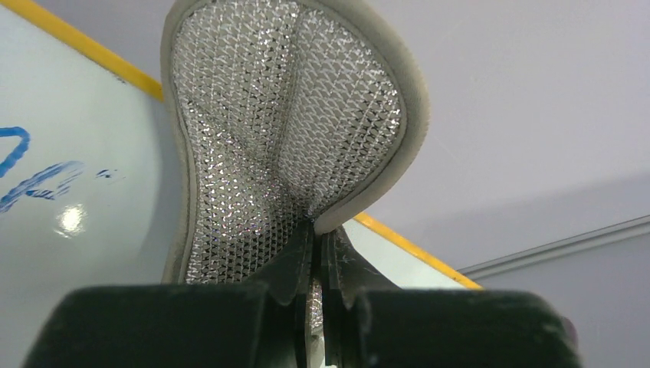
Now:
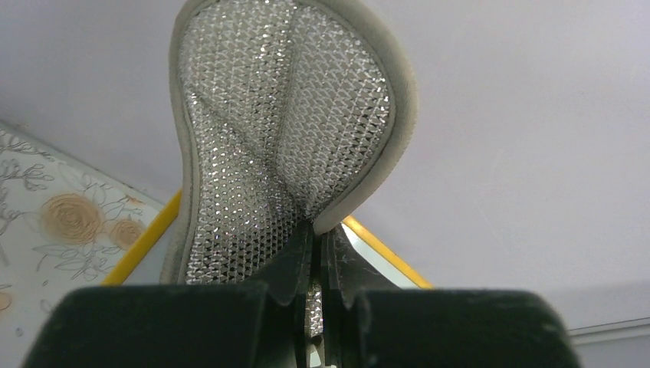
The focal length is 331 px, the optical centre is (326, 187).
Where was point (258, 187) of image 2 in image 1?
moved
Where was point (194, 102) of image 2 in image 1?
moved
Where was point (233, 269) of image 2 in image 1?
moved
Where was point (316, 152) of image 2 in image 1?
moved
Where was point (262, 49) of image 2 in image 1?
moved
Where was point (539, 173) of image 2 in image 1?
[454, 44]
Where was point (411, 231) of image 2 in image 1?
hidden
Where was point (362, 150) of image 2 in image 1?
moved
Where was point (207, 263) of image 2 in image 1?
moved
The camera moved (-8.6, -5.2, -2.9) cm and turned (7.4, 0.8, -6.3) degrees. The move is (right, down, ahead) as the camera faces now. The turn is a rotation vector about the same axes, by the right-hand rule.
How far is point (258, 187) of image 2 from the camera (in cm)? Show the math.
In image 1: it moved, so can't triangulate
Estimated depth: about 12.6 cm
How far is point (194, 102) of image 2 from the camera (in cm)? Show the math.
In image 1: it moved, so can't triangulate
Estimated depth: about 11.3 cm
